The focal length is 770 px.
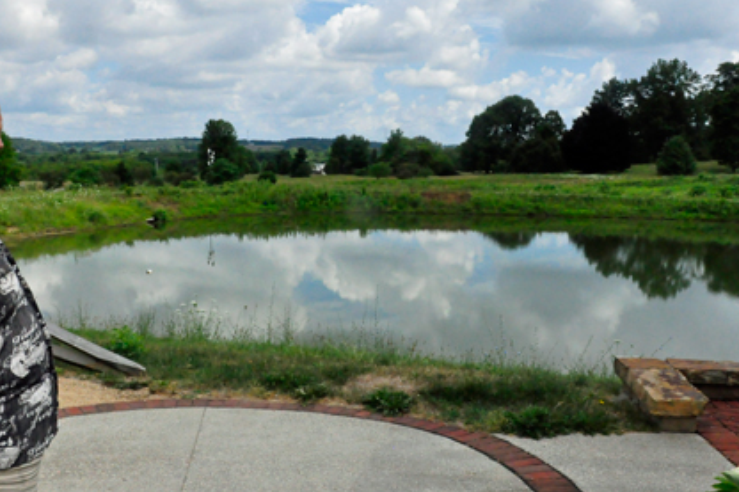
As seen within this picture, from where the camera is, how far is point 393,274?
55.5 ft

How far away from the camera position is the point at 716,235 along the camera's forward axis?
28398mm

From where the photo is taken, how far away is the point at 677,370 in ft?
15.6

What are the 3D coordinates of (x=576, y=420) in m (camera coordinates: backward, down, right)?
(-4.32, 0.98, 1.17)

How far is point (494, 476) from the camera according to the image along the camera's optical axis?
3635mm

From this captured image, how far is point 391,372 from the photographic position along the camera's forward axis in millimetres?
5578

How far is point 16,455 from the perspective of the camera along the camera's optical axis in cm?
183

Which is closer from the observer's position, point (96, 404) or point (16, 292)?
point (16, 292)

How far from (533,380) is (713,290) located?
12069 mm

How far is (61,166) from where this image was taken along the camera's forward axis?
52.4 metres

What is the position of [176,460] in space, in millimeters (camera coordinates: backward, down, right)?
(-3883, 1078, -966)

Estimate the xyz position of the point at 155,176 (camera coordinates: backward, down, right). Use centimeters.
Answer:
(-4773, -430, -1325)

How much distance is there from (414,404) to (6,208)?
1070 inches

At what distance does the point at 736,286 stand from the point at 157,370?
14136 millimetres

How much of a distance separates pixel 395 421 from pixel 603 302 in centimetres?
1008

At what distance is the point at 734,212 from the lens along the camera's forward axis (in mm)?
33939

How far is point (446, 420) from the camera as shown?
178 inches

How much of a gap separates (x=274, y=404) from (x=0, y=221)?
25.3 metres

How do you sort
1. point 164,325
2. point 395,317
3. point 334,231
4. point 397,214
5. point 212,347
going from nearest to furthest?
point 212,347 → point 164,325 → point 395,317 → point 334,231 → point 397,214

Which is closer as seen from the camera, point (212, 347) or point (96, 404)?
point (96, 404)

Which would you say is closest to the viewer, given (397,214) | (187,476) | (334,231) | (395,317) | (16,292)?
(16,292)

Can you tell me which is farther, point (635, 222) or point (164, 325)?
point (635, 222)

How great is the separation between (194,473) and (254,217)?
34.0m
